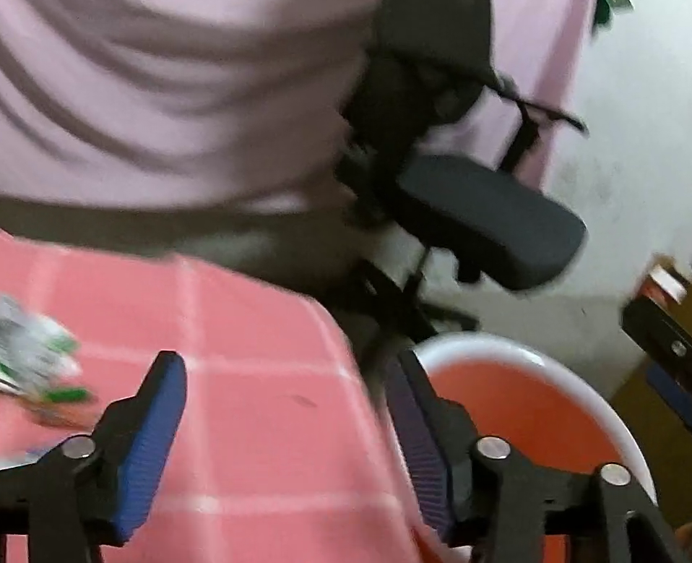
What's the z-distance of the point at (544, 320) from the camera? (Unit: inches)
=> Estimated at 61.3 inches.
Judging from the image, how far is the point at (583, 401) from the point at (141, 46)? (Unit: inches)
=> Estimated: 37.4 inches.
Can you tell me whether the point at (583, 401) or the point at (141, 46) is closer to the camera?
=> The point at (583, 401) is nearer.
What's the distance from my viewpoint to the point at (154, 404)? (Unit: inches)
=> Maybe 3.4 inches.
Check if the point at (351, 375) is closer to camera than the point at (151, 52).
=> Yes.
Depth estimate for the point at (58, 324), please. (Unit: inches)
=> 8.8 inches.
